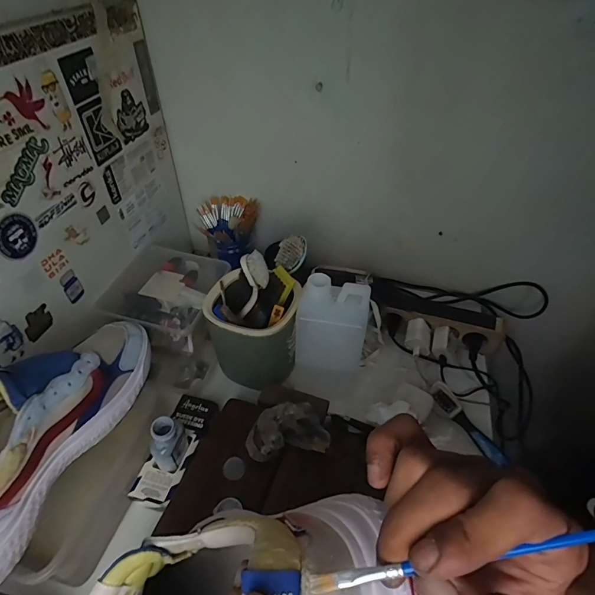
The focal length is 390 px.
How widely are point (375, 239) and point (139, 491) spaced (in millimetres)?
578

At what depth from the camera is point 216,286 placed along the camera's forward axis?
53.9cm

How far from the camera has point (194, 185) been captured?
739mm

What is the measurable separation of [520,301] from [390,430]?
0.638 meters

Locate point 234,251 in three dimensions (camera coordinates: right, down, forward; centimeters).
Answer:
(-12.0, -8.7, 73.7)

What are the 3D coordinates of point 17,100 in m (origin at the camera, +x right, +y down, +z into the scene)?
(-0.294, -0.207, 0.405)

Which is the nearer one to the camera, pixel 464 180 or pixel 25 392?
pixel 25 392

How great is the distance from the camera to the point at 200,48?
0.554 metres

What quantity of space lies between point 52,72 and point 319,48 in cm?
32.9

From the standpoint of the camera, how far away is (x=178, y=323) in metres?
0.600

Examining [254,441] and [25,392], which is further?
[254,441]

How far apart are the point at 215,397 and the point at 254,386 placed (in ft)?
0.197

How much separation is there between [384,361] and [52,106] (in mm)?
566

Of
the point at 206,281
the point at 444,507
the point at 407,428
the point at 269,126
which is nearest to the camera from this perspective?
the point at 444,507

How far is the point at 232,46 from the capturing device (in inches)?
21.13

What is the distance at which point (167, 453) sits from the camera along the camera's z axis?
1.483 ft

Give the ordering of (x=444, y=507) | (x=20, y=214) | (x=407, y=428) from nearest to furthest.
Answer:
(x=444, y=507) → (x=407, y=428) → (x=20, y=214)

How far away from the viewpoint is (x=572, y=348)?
89.9 centimetres

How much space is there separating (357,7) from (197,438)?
593 mm

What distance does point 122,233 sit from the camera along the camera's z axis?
1.986 ft

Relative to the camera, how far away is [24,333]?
1.532 ft

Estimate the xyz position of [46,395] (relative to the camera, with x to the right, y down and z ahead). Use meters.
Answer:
(-0.231, 0.091, 0.355)

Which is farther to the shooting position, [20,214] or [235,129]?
[235,129]
